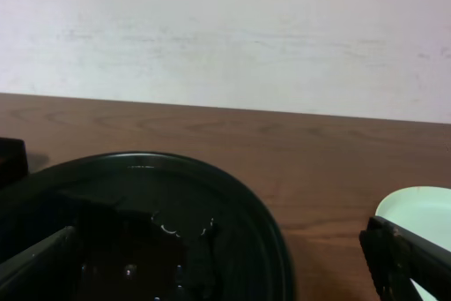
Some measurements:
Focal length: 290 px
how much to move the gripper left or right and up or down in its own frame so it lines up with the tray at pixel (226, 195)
Right by 13 millimetres; down by 141 millimetres.
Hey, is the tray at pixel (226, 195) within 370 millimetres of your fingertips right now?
Yes.
